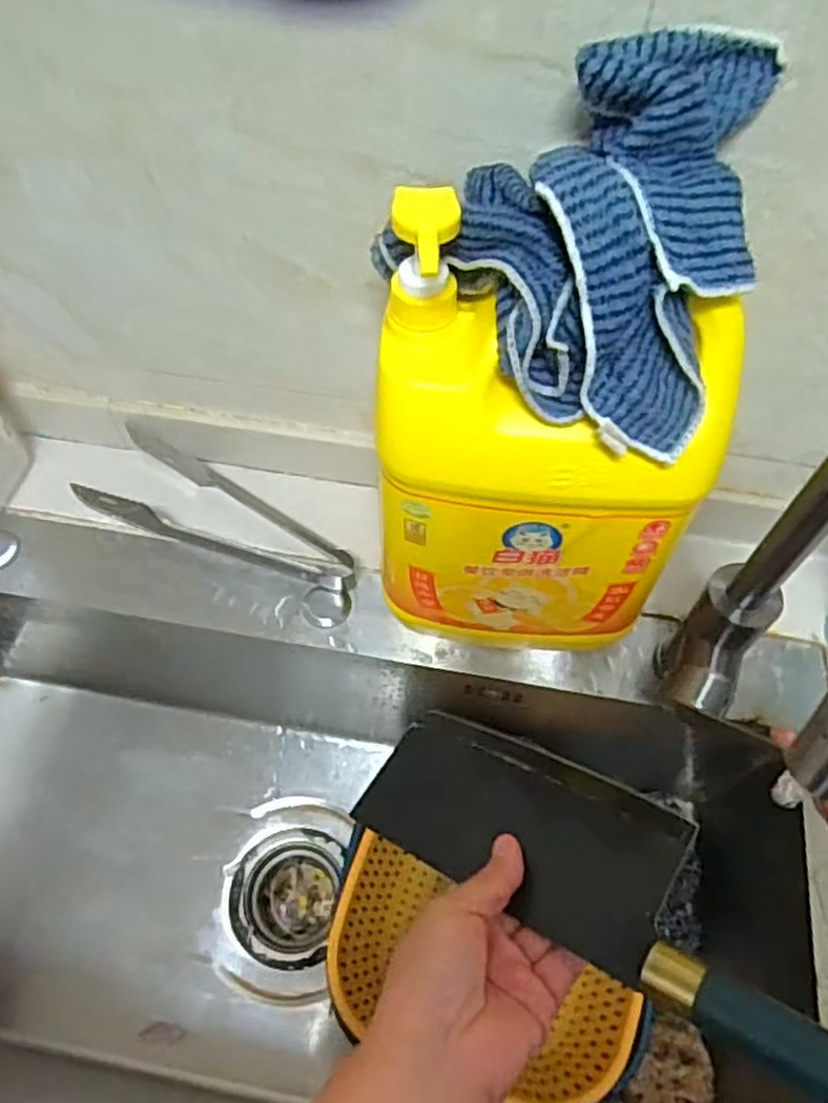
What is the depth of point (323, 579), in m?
0.585
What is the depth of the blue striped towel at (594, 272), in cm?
34.6
